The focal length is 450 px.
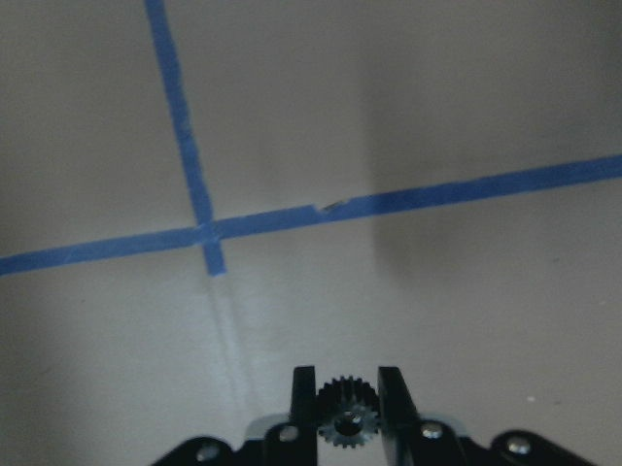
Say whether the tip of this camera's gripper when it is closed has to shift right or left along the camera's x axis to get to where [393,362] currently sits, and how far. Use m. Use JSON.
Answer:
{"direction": "right", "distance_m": 0.028}

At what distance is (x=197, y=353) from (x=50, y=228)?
10.0 centimetres

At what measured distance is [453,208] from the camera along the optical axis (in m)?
0.207

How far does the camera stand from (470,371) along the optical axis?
8.67 inches

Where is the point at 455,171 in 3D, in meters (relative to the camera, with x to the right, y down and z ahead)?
(0.064, -0.028, 0.203)

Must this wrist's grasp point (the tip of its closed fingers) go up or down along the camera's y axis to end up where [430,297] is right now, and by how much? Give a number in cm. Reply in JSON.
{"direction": "up", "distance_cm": 2.7}

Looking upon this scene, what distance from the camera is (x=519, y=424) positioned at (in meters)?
0.223

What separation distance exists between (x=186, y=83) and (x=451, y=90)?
0.121 meters

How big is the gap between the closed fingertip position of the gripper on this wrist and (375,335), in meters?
0.066

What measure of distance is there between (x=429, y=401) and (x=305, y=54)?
17.7 cm

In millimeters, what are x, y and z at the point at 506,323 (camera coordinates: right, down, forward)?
(92, 43, 214)

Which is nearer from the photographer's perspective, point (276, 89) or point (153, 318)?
point (276, 89)

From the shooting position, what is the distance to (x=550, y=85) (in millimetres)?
192

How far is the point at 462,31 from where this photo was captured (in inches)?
7.56

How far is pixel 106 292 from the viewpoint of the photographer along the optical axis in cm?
23.7

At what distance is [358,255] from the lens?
21.6 cm

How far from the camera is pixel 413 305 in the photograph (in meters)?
0.218

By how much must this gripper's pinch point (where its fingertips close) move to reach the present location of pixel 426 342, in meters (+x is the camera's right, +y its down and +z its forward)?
(0.043, -0.004, 0.060)

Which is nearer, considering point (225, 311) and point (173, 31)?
point (173, 31)

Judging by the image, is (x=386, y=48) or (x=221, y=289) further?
(x=221, y=289)

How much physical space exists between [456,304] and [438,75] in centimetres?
10.5

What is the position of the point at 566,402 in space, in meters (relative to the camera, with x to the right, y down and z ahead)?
(0.122, 0.082, 0.217)

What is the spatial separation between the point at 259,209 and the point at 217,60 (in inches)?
2.79

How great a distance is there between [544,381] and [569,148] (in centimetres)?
11.0

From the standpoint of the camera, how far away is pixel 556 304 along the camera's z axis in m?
0.209
